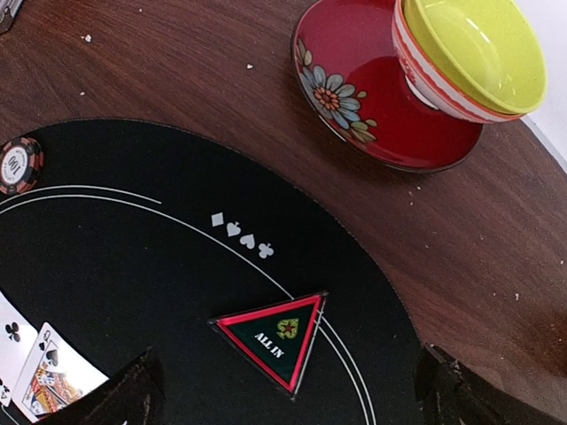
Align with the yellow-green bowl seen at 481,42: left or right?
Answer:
right
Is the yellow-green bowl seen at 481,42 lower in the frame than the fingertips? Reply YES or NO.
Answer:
NO
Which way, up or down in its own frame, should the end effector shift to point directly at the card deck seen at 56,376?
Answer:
down
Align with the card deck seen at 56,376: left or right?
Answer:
left
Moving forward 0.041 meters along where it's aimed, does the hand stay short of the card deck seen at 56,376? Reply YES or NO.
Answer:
NO
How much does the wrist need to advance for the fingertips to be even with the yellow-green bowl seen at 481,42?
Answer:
0.135 meters
